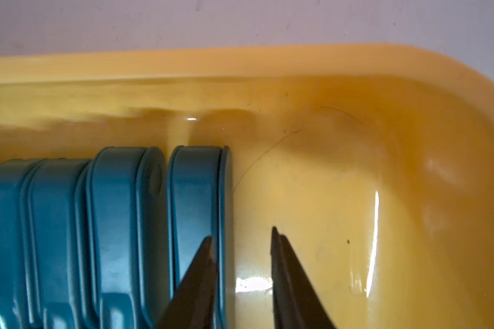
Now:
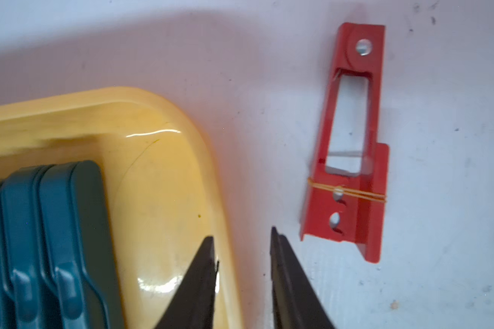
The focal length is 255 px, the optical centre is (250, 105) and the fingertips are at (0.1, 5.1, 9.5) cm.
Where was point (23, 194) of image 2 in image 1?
[123, 185]
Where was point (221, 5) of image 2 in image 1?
out of view
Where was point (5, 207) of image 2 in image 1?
[92, 200]
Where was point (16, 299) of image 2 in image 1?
out of view
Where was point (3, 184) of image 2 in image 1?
[89, 166]
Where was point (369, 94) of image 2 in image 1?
out of view
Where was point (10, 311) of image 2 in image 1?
out of view
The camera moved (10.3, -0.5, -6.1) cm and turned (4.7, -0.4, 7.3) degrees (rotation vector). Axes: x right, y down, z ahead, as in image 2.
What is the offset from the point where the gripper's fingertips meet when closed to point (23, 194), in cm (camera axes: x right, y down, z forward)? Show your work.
In image 1: (123, 185)
Lens distortion: small
With the camera's turn undone = (123, 185) rotated by (-4.7, 0.4, -7.3) degrees = (134, 224)
Shift in x = 134 - 23 = 111 px
Pixels from centre = 134 - 250 = -116 px
Depth = (focal length * move right - pixels from centre * move ahead) / shift = (255 * 10.3 - (-116) * (-6.1)) / 111 = (2626.5 - 707.6) / 111 = 1918.9 / 111 = 17.3 cm
Right of the camera: about -15.5 cm
Down from the camera: about 5.7 cm
Offset = (right, down, depth) - fingertips = (-15.5, 5.7, 17.3) - (0.1, 5.1, 9.5) = (-15.6, 0.6, 7.8) cm
Between the fingers? no
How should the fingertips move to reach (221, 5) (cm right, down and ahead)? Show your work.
In image 1: out of view, so can't triangulate
Depth: about 19.6 cm
Right of the camera: about -2.2 cm
Down from the camera: about -7.2 cm
Offset = (right, down, depth) - fingertips = (-2.2, -7.2, 19.6) - (0.1, 5.1, 9.5) = (-2.3, -12.3, 10.1) cm
Between the fingers? no
